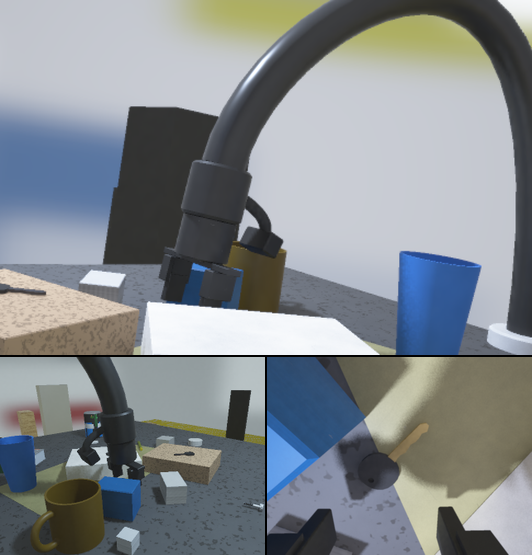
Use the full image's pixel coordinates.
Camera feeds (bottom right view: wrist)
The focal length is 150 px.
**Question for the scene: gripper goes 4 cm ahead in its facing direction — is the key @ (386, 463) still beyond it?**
Nope.

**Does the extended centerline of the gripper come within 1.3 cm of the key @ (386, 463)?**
Nope.

